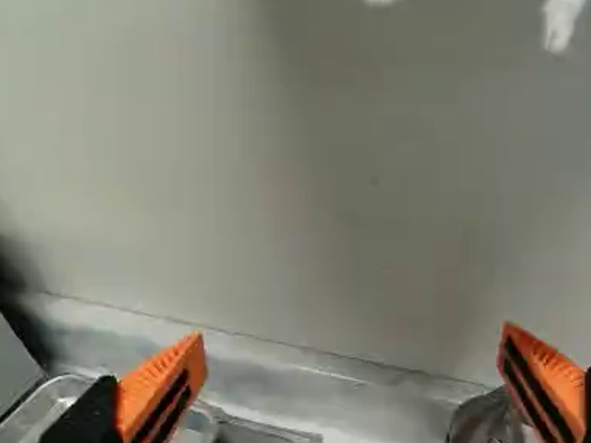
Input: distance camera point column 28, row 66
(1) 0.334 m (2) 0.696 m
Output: 1
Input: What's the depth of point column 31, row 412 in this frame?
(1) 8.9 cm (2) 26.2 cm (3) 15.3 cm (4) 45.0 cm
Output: 4
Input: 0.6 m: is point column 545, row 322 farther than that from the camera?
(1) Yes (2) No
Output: 2
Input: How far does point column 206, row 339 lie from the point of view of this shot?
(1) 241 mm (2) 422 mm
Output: 2
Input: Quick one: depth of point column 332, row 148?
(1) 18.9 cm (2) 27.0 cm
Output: 2
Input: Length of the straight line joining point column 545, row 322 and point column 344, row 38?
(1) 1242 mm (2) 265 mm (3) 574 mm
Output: 2
